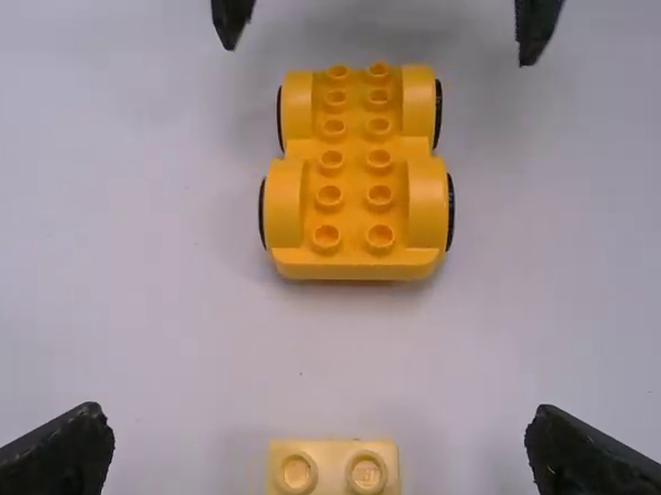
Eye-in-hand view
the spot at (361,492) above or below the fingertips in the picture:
below
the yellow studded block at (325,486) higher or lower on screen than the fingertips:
lower
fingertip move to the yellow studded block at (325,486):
2 mm right, then 16 mm down, then 2 mm back
